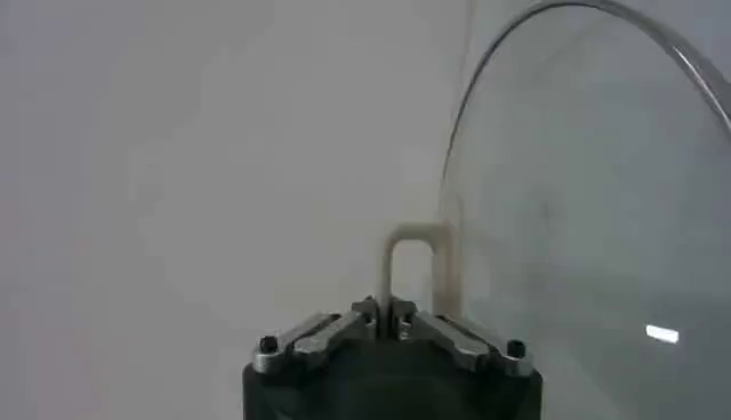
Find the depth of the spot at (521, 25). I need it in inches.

12.8 in

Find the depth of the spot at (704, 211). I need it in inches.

5.5 in

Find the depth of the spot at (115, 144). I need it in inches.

17.9 in

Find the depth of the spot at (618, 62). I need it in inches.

7.6 in

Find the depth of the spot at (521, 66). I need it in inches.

12.6 in

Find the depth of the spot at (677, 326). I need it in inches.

5.7 in

